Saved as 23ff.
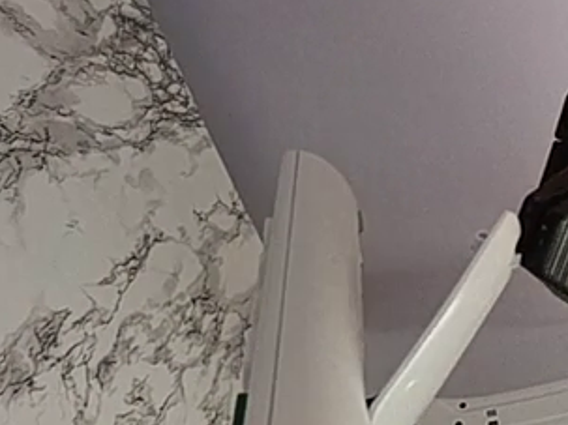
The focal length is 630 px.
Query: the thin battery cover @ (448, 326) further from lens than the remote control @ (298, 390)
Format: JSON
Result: {"value": true}
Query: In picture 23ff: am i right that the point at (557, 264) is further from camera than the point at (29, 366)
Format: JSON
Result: {"value": false}
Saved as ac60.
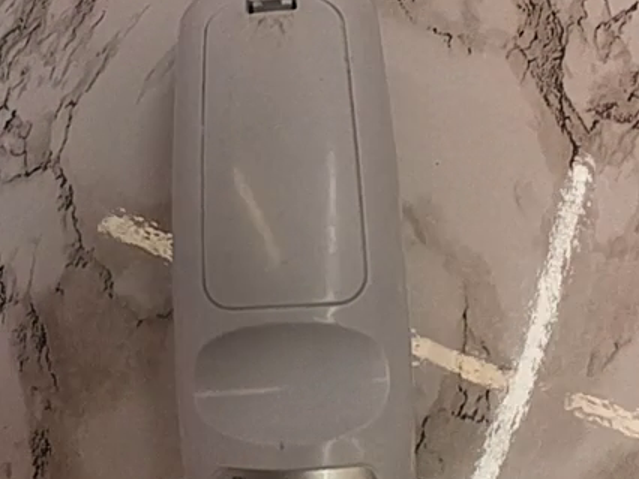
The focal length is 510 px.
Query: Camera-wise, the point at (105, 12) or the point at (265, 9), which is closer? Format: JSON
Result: {"value": "point at (265, 9)"}
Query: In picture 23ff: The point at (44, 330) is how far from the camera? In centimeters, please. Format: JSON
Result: {"value_cm": 40.3}
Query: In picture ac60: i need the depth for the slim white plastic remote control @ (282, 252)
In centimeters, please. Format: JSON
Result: {"value_cm": 8.2}
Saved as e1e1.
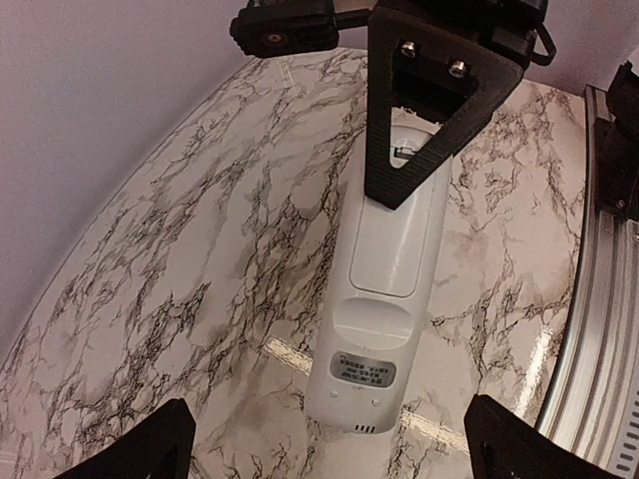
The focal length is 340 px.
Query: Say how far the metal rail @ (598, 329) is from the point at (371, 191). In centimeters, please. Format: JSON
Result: {"value_cm": 30.9}
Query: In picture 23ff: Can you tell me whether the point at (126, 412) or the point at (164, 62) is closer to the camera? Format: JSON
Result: {"value": "point at (126, 412)"}
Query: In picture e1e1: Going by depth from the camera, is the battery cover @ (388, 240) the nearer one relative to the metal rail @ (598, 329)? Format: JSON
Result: {"value": true}
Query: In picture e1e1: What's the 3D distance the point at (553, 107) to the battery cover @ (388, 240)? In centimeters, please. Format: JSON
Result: {"value_cm": 51.4}
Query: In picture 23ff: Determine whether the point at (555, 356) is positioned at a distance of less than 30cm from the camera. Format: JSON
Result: {"value": false}
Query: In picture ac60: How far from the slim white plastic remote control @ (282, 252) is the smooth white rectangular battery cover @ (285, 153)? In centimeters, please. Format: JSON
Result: {"value_cm": 1.7}
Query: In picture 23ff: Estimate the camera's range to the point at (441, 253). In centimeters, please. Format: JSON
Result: {"value_cm": 70.0}
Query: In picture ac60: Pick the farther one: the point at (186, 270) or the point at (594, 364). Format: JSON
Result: {"value": "point at (594, 364)"}
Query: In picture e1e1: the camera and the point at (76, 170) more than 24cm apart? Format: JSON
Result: {"value": true}
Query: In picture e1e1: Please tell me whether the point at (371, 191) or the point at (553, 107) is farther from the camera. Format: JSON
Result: {"value": "point at (553, 107)"}
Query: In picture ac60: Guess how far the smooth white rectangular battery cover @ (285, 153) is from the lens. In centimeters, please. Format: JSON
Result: {"value_cm": 8.5}
